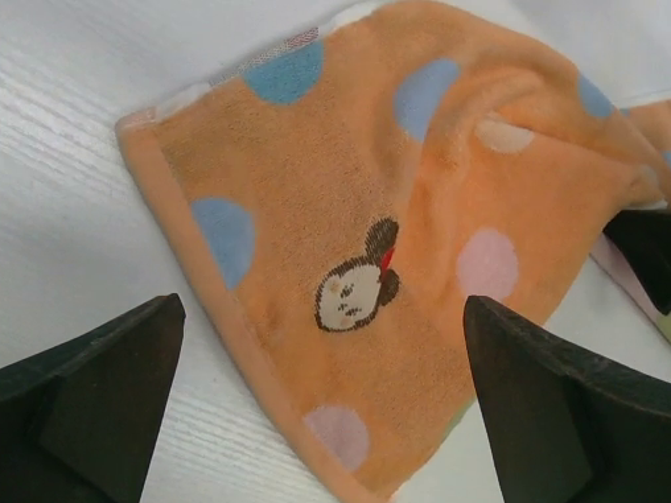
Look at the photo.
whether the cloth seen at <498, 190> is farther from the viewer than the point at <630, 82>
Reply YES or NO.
NO
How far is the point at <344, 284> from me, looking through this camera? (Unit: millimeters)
The camera is separated from the point at <344, 284> by 257 millimeters.
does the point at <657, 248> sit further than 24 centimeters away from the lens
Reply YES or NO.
YES
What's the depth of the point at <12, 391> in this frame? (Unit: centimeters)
The point at <12, 391> has a depth from the camera of 8.1 centimeters.
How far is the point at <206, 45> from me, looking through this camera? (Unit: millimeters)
The camera sees the point at <206, 45> at a depth of 222 millimeters.
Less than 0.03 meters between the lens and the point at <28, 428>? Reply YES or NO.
NO
